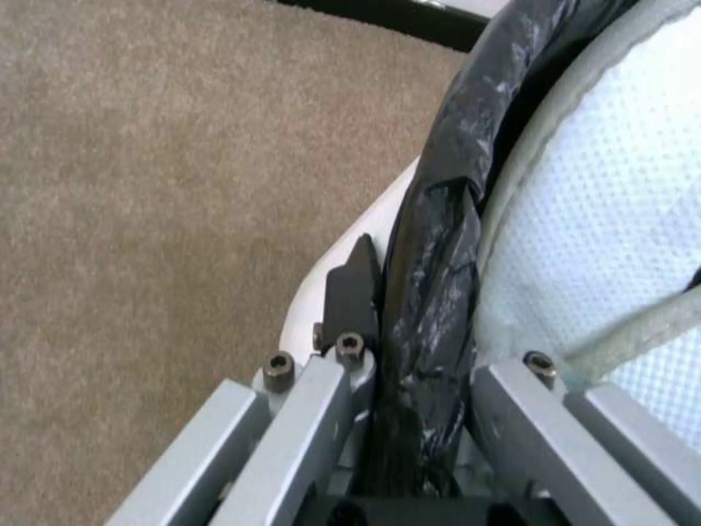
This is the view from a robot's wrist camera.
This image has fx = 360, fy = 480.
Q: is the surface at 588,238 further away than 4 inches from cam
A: Yep
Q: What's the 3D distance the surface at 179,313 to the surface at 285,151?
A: approx 7.8 inches
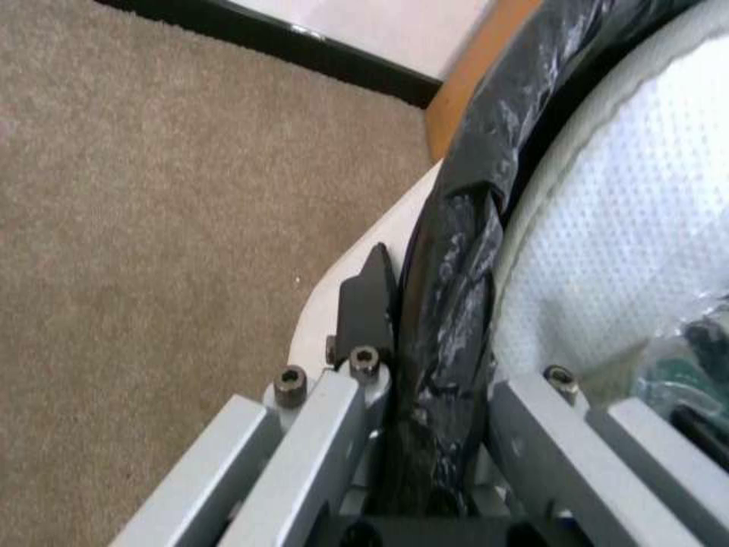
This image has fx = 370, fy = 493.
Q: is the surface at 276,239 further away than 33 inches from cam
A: Nope
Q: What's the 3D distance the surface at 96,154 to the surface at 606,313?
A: approx 19.8 inches
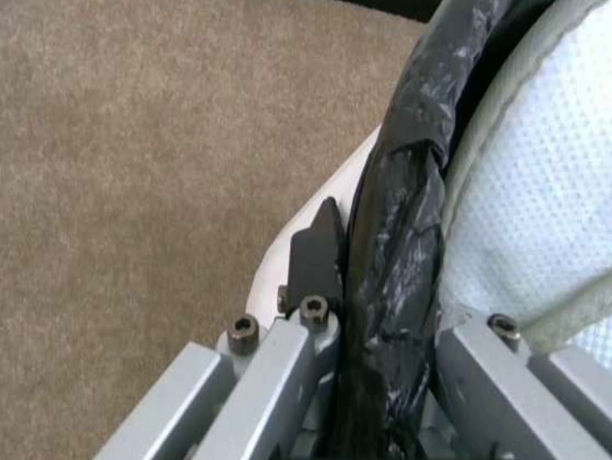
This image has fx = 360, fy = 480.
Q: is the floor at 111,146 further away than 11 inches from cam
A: Yep
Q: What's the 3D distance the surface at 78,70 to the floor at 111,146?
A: approx 3.7 inches
